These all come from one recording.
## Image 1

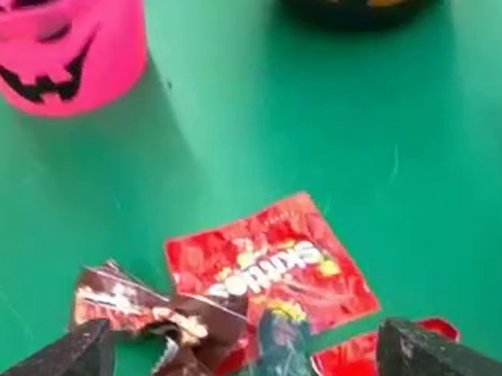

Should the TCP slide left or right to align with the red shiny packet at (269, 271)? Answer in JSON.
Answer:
{"result": "right"}
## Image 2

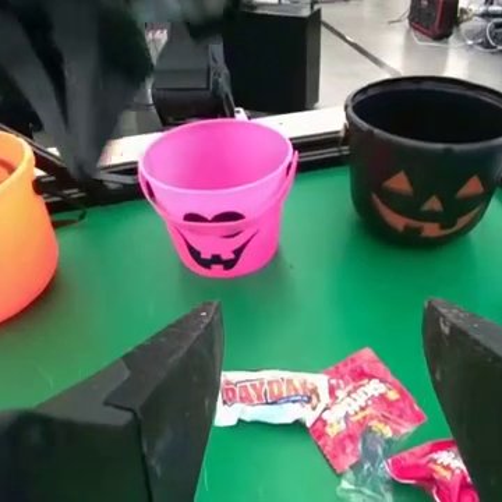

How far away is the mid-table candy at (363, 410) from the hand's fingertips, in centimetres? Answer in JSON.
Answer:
{"result_cm": 26.5}
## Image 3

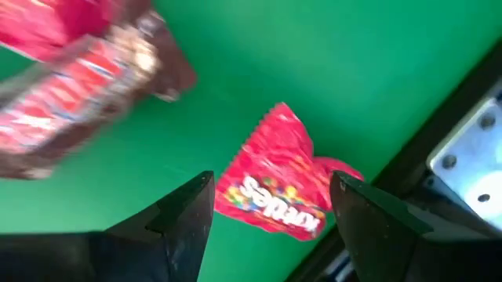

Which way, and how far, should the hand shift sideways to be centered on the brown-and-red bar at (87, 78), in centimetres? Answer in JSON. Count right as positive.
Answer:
{"right_cm": -7.4}
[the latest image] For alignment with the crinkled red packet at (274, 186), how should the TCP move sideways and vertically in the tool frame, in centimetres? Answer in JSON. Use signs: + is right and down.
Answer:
{"right_cm": 0.3, "down_cm": 1.9}
